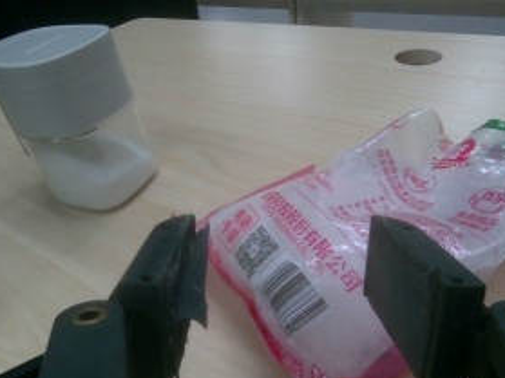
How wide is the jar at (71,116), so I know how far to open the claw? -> roughly 8.6 centimetres
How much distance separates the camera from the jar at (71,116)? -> roughly 24.7 centimetres
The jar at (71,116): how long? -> roughly 14.1 centimetres
